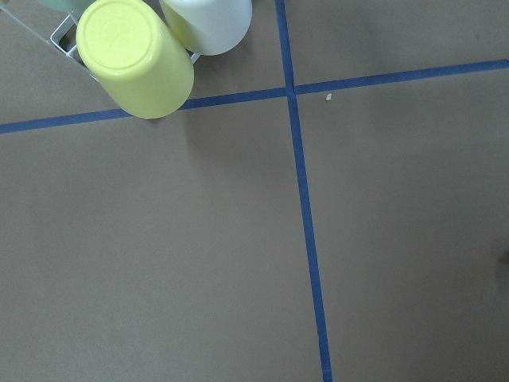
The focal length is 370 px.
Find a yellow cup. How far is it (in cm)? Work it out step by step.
Location: (128, 48)
Endpoints: (100, 84), (168, 29)
Span in the image = √((168 - 100)² + (84 - 29)²) = 87 px
True span ≈ 5.9 cm
Distance from the camera = focal length · true span / span in the image = 370 · 5.9 / 87 = 25.1 cm
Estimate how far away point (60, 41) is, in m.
0.388
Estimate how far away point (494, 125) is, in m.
0.391
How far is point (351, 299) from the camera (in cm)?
39.1
